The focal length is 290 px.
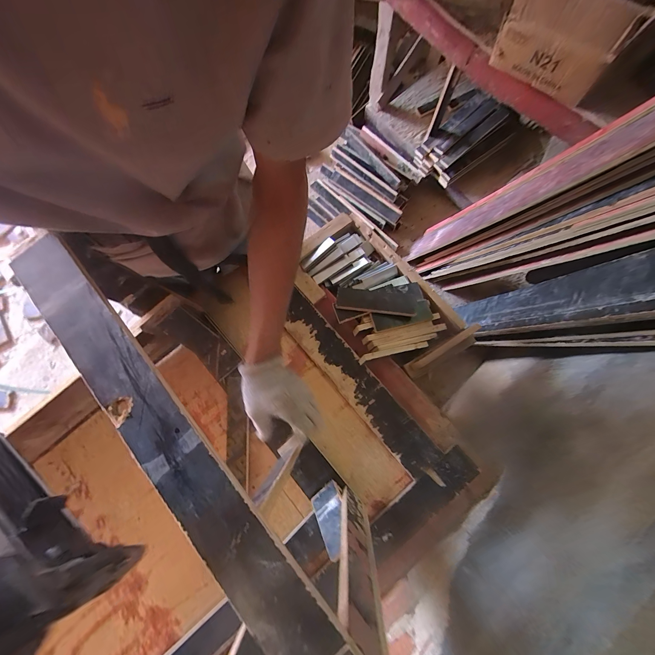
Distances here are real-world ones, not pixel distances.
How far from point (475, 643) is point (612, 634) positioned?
0.160 m

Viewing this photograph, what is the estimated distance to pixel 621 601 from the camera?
31.4 cm

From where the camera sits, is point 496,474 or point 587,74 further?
point 587,74

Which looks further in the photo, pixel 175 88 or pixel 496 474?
pixel 496 474

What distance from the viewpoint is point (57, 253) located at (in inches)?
13.42

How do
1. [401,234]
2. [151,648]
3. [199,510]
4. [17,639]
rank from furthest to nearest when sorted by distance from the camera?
[401,234] → [151,648] → [199,510] → [17,639]

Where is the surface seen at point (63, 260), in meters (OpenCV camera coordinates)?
(-0.302, -0.076, 0.337)

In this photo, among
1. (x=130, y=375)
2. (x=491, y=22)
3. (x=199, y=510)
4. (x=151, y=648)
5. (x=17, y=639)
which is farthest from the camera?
(x=491, y=22)

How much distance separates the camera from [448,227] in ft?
3.585

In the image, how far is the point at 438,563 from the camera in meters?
0.558

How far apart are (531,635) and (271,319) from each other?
49.9 centimetres

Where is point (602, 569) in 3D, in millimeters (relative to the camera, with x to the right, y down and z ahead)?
(322, 283, 344)

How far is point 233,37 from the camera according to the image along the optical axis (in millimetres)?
165

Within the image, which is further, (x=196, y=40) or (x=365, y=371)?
(x=365, y=371)

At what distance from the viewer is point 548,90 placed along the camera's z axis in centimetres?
74.3

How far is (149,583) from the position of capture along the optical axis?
2.074 feet

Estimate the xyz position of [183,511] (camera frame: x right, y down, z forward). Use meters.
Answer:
(-0.135, 0.172, 0.276)

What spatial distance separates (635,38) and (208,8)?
36.23 inches

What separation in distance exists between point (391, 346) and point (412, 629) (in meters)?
0.490

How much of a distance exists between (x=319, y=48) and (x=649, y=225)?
0.998 meters

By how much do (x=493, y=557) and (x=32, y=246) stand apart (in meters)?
0.766

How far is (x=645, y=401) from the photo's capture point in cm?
51.5

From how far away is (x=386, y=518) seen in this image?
0.621 metres
